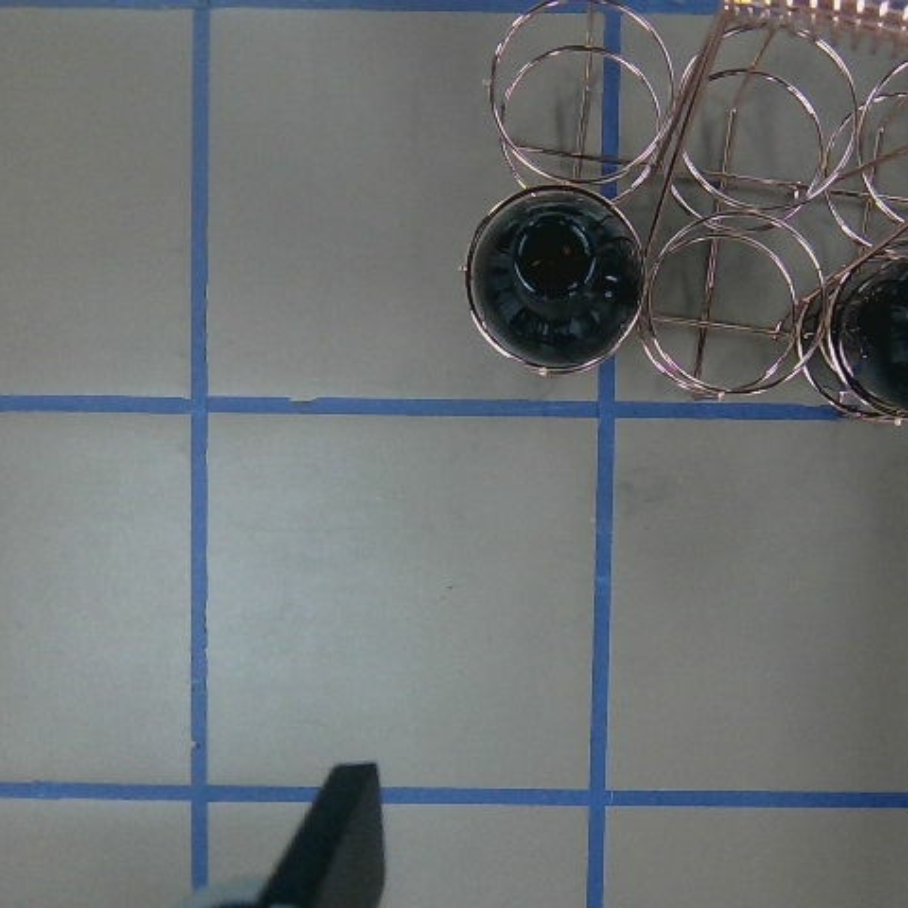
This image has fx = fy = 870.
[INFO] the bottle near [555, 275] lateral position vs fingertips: 0.8 in to the left
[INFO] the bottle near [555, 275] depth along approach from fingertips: 4.6 in
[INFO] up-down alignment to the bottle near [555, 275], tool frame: 4.1 in up
